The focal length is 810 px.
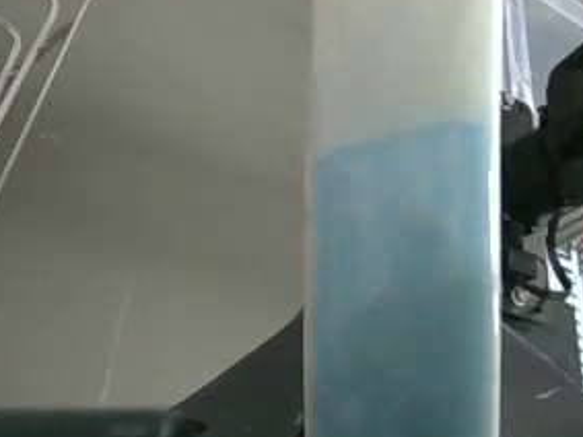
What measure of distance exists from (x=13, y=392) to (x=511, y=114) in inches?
16.96

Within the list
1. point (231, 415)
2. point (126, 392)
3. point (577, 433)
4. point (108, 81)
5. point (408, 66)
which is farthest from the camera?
point (108, 81)

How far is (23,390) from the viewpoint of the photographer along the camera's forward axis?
1.217 ft

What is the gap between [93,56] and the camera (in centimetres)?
45.9

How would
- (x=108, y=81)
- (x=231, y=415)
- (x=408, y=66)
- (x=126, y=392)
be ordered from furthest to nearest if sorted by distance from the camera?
(x=108, y=81) → (x=126, y=392) → (x=231, y=415) → (x=408, y=66)

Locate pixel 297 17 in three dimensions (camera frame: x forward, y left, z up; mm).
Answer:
(564, -5, 142)

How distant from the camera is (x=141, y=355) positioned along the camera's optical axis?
1.333 feet

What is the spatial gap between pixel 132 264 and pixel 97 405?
0.072 meters

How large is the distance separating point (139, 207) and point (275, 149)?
10.3 cm

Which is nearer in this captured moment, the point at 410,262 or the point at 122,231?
the point at 410,262

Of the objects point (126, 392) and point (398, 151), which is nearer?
point (398, 151)

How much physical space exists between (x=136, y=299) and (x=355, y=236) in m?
0.367

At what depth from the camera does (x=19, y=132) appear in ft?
1.367

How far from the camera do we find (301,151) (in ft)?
1.695

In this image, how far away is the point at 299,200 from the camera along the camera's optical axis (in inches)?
19.66

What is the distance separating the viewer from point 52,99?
43.4 centimetres

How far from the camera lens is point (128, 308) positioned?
1.352ft

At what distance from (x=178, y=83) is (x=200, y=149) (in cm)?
4.3

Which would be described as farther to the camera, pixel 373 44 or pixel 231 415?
pixel 231 415

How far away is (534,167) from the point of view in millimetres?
543

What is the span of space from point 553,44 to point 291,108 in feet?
1.128

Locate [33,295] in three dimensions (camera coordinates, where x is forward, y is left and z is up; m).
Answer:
(0.389, 0.117, -0.035)

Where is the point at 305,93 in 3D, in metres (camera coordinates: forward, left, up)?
(0.538, -0.010, 0.083)
